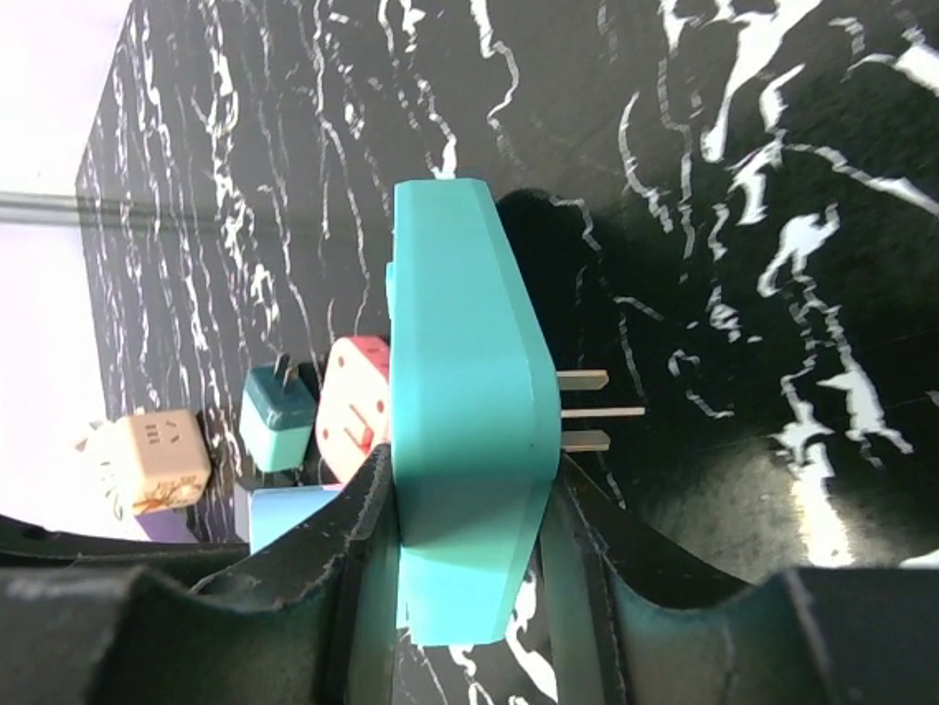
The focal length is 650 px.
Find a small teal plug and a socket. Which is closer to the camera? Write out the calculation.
Small teal plug: at (276, 418), depth ≈ 33.0 cm
Socket: at (452, 390), depth ≈ 11.5 cm
Depths: 11.5 < 33.0
Answer: socket
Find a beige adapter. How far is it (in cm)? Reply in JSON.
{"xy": [155, 454], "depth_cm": 47.4}
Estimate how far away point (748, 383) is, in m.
0.16
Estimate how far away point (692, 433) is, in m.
0.18
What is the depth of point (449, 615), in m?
0.18
